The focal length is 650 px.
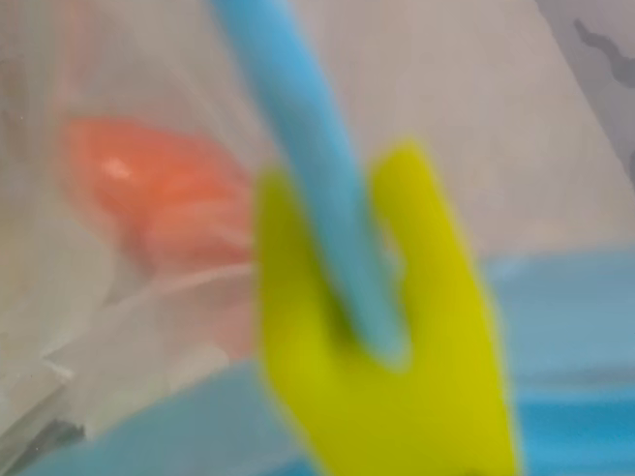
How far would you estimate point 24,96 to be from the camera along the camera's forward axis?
0.243 meters

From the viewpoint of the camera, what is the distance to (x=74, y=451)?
97mm

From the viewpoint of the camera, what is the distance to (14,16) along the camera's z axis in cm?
24.5

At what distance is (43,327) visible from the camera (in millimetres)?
234
